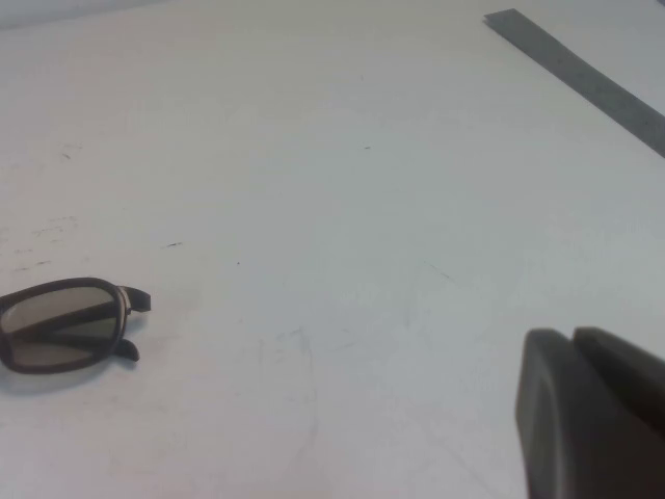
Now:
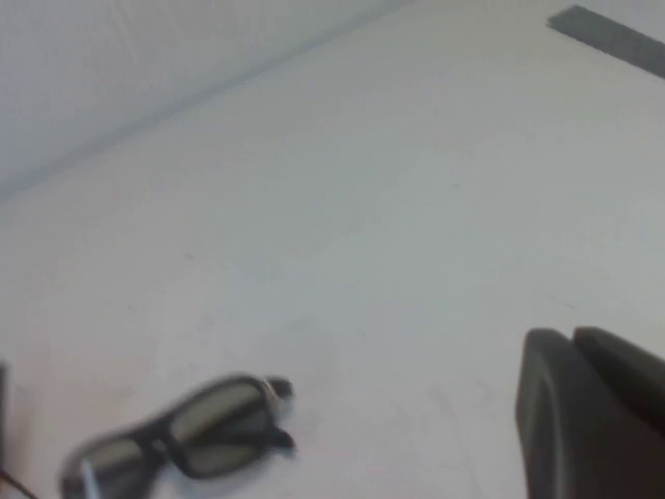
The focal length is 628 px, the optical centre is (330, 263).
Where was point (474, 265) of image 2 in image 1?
[364, 222]
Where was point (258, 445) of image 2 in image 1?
[98, 351]
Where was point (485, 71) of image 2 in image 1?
[417, 45]
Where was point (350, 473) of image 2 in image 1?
[191, 396]
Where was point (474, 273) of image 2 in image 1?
[362, 230]
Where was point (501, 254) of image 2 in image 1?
[392, 217]
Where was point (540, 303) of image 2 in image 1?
[418, 270]
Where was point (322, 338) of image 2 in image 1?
[194, 260]
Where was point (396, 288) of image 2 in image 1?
[282, 227]
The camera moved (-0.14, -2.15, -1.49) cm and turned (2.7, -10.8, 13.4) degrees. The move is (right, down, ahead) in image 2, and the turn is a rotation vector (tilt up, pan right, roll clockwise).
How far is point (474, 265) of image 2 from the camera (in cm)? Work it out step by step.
Same point in image 1: (364, 222)
Lens distortion: small
Without the rotation = (364, 222) rotated by (-2.7, 10.8, -13.4) degrees = (477, 230)
Disparity in y = 230 - 265 = -35 px
Pixels from centre = 230 - 263 = -33 px
Depth = (focal length * move down - pixels from centre * move ahead) / disparity = (628 * (-2.15) - (-33) * (-1.49)) / (-35) = (-1350.2 - 49.17) / (-35) = -1399.37 / (-35) = 40.0 cm
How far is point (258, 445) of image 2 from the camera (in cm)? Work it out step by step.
Same point in image 1: (98, 351)
Lens distortion: small
Without the rotation = (98, 351) rotated by (-2.7, 10.8, -13.4) degrees = (251, 413)
Disparity in y = 413 - 445 = -32 px
Pixels from centre = 413 - 263 = 150 px
Depth = (focal length * move down - pixels from centre * move ahead) / disparity = (628 * (-2.15) - 150 * (-1.49)) / (-32) = (-1350.2 - (-223.5)) / (-32) = -1126.7 / (-32) = 35.2 cm
